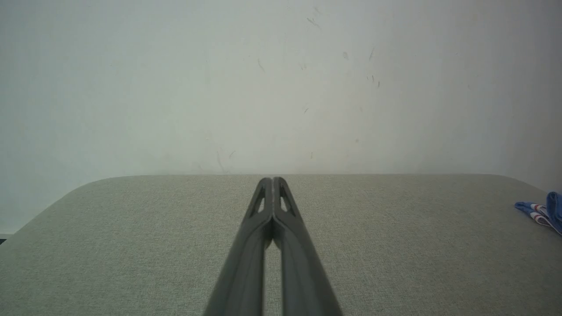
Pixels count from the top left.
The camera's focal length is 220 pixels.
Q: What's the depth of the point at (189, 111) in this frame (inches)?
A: 22.3
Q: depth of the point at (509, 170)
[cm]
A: 68.0
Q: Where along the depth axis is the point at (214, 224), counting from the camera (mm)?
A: 320
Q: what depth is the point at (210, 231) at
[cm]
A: 30.9
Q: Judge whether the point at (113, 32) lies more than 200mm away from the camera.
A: yes
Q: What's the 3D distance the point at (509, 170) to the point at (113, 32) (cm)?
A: 119.8
